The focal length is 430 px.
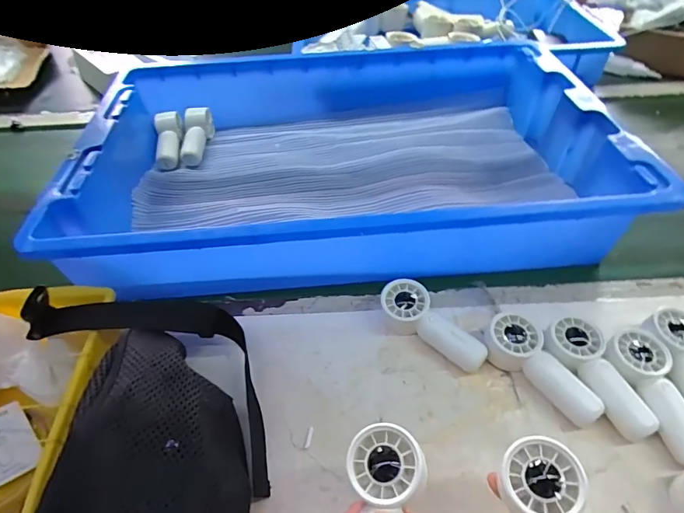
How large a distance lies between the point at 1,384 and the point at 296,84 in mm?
546

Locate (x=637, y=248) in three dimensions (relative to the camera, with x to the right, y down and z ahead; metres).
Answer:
(0.346, -0.010, 0.511)

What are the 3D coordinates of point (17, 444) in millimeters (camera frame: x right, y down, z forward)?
(-272, 158, 362)

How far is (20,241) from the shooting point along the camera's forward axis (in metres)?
0.397

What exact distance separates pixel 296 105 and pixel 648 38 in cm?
64.4

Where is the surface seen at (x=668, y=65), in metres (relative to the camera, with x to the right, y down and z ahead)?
(0.593, -0.347, 0.795)

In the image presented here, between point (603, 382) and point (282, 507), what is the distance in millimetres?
284

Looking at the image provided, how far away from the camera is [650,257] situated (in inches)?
19.92

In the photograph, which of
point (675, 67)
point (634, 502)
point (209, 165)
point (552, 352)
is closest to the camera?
point (634, 502)

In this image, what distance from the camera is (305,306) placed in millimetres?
466

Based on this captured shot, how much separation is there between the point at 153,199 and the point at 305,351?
1.065 feet

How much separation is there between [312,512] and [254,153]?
0.505m

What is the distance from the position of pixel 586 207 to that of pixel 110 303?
447mm

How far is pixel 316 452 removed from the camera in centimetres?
36.4

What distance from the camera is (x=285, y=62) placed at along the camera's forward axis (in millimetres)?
681

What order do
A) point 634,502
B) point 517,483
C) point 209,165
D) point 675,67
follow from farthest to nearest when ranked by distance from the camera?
point 675,67, point 209,165, point 634,502, point 517,483

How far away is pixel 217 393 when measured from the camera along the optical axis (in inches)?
13.16

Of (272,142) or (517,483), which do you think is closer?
(517,483)

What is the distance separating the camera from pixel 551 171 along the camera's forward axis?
601 millimetres

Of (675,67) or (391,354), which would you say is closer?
(391,354)

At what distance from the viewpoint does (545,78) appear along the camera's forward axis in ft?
2.015

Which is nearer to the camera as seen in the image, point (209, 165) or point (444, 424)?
point (444, 424)

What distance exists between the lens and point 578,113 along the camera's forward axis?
54.3 cm
